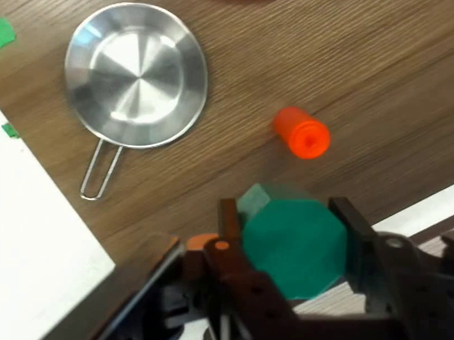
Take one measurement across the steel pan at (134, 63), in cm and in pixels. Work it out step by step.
Actual size ~ 13.3 cm
Opposite edges: (72, 106), (206, 88)
Size in pixels = sqrt((206 - 72)**2 + (106 - 88)**2) = 135 px
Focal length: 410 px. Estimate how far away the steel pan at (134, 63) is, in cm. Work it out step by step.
Depth = focal length * actual size / size in pixels = 410 * 13.3 / 135 = 40.4 cm
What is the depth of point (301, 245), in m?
0.152
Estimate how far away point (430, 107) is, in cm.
44.3
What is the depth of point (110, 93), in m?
0.414
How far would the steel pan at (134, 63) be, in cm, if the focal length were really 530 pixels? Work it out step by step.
Depth = focal length * actual size / size in pixels = 530 * 13.3 / 135 = 52.2 cm
